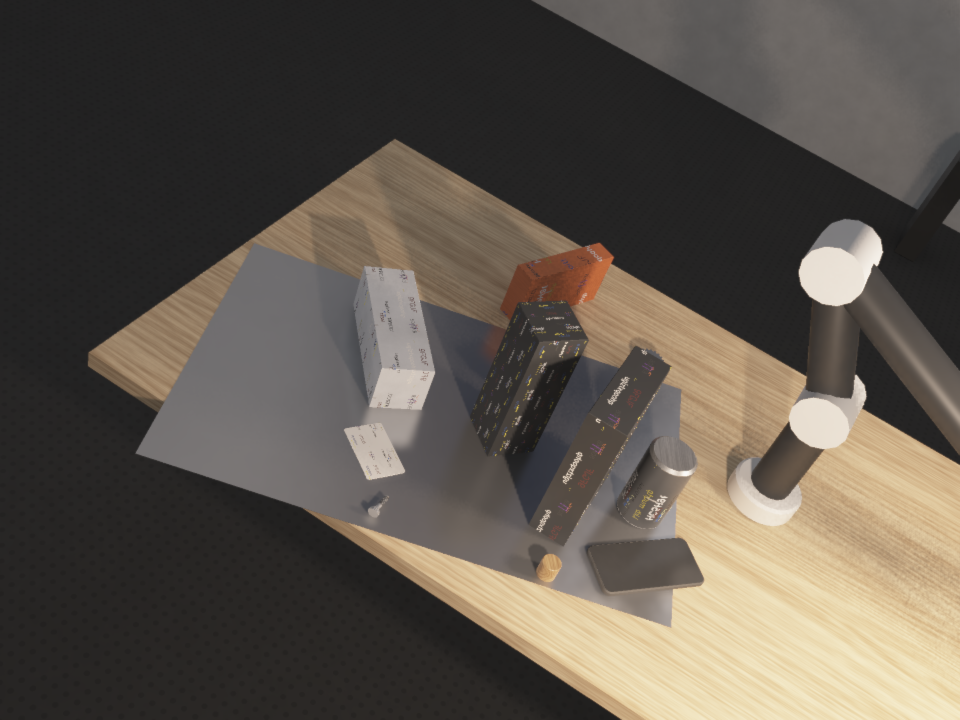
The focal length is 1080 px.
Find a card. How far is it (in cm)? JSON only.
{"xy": [374, 451], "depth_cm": 139.6}
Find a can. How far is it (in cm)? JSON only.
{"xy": [657, 482], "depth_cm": 137.1}
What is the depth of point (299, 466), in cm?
134.5
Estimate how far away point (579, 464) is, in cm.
128.7
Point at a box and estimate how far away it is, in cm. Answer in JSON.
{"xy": [528, 376], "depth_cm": 134.5}
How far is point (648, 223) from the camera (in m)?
3.232
